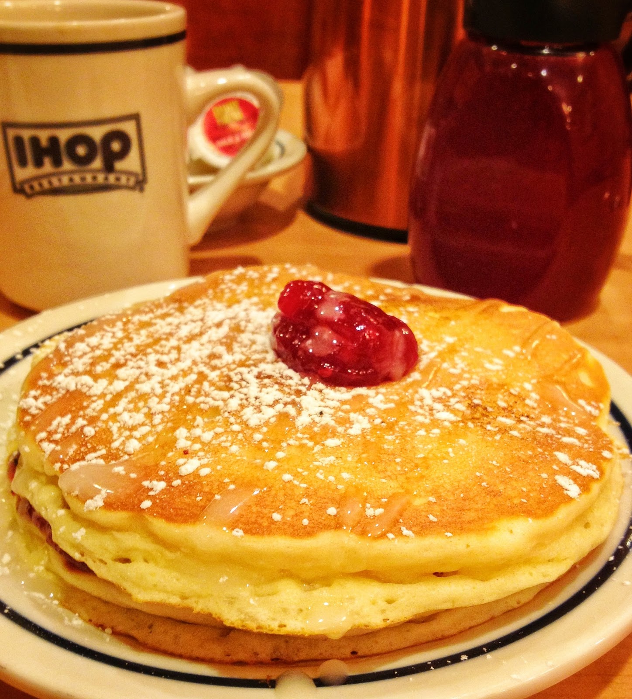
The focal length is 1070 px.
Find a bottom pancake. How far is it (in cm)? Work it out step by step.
Position in the image: (276, 645)
Edge pixels: (70, 610), (542, 585)
Size in pixels = √((542 - 70)² + (610 - 585)²) = 473 px
Actual size ≈ 10.0 cm
Depth = focal length × actual size / size in pixels = 1070 × 10.0 / 473 = 22.6 cm
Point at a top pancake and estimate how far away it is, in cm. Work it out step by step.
Position in the image: (310, 438)
Edge pixels: (22, 409), (604, 421)
Size in pixels = √((604 - 22)² + (421 - 409)²) = 582 px
Actual size ≈ 13.6 cm
Depth = focal length × actual size / size in pixels = 1070 × 13.6 / 582 = 25.0 cm
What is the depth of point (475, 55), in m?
0.325
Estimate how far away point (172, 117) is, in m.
0.335
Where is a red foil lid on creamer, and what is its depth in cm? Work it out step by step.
Position in the image: (223, 128)
Edge pixels: (198, 158), (251, 95)
Size in pixels = √((251 - 198)² + (158 - 95)²) = 82 px
Actual size ≈ 3.5 cm
Depth = focal length × actual size / size in pixels = 1070 × 3.5 / 82 = 45.7 cm
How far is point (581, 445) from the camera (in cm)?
24.9
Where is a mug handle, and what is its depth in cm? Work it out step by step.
Position in the image: (246, 154)
Edge pixels: (195, 244), (245, 69)
Size in pixels = √((245 - 195)² + (244 - 69)²) = 182 px
Actual size ≈ 6.3 cm
Depth = focal length × actual size / size in pixels = 1070 × 6.3 / 182 = 37.0 cm
